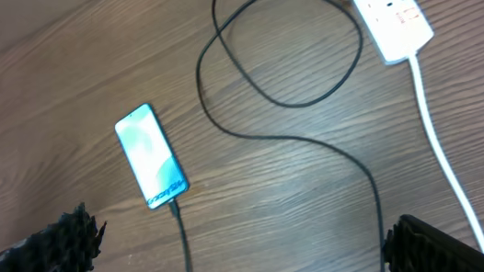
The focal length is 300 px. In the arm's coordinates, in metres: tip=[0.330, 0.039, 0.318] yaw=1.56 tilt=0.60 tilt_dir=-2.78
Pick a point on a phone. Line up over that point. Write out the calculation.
Phone: pixel (159, 175)
Going straight down, the gripper lands at: (309, 175)
Gap right in the picture ~ -0.227 m
Gap up in the picture ~ -0.005 m
Picture right, in the arm's axes = (cos(yaw), sin(yaw)) = (cos(1.56), sin(1.56)) = (0.011, 1.000)
Picture up, in the arm's axes = (-sin(yaw), cos(yaw)) = (-1.000, 0.011)
Move = gap right * picture right + gap up * picture up = -0.227 * (0.011, 1.000) + (-0.005) * (-1.000, 0.011) = (0.003, -0.227) m
New position = tip + move = (0.330, 0.039) + (0.003, -0.227) = (0.333, -0.188) m
Length of the move = sqrt(0.003**2 + (-0.227)**2) = 0.227 m
Lined up already (within 0.02 m)? 0.227 >= 0.02, so no
